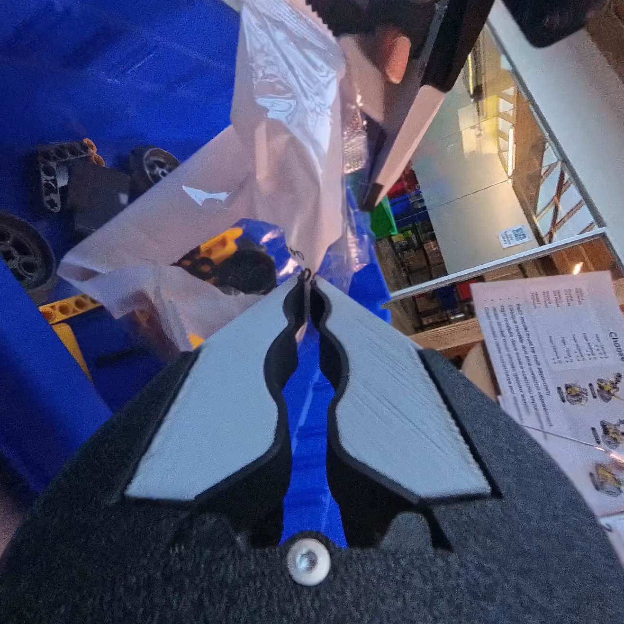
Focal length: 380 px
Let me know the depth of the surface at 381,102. 7.6 inches from the camera.
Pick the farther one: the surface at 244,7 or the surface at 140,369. The surface at 140,369, I'd say.
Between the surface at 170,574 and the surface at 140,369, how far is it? Somewhere around 6.3 inches.
